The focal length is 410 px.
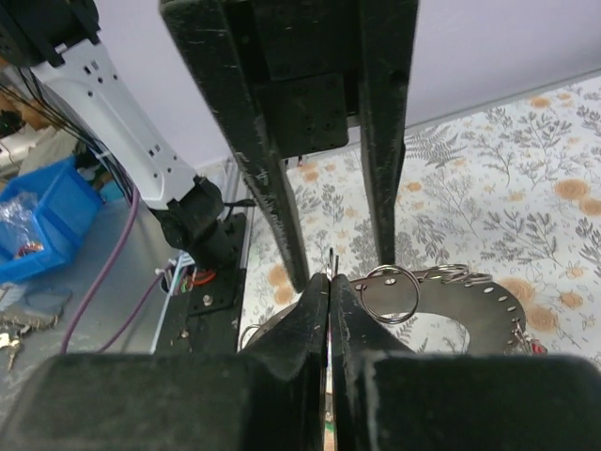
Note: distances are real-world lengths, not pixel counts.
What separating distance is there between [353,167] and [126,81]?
1.484 feet

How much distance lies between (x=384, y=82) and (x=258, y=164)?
0.191 feet

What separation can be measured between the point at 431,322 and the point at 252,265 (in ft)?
0.931

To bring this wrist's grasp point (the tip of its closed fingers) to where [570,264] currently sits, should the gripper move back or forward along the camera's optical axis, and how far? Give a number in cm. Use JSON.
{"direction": "forward", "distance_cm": 27.8}

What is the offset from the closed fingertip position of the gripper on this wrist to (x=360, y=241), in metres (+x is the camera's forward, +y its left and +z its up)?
(0.422, -0.074, -0.002)

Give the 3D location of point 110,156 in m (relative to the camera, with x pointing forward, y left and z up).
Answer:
(0.845, 0.379, 0.138)

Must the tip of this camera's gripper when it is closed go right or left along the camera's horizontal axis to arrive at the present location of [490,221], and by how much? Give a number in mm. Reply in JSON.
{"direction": "right", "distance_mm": 237}

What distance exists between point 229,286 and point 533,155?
481mm

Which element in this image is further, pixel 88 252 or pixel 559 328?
pixel 88 252

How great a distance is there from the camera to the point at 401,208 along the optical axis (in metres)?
0.590

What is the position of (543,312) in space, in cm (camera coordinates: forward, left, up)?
(40.1, -25.3, -9.0)

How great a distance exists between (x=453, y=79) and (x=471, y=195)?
322 millimetres

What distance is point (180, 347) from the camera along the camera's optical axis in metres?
0.545

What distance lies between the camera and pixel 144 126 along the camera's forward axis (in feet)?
1.605

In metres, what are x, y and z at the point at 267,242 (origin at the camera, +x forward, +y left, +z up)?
(0.644, 0.051, -0.027)

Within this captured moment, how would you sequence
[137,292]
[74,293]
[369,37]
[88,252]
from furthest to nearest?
[88,252] → [74,293] → [137,292] → [369,37]

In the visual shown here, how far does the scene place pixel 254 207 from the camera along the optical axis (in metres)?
0.724

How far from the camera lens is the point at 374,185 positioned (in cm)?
16.4

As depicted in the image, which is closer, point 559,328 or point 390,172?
point 390,172

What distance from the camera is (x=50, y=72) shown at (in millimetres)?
418

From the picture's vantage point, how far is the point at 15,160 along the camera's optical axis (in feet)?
4.264

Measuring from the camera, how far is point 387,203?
0.164 m

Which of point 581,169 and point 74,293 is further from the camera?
point 74,293

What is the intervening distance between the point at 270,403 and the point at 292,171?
73.3 cm

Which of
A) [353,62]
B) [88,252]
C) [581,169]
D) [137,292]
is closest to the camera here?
[353,62]

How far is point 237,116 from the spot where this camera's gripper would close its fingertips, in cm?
7.2

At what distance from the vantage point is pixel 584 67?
73.8 cm
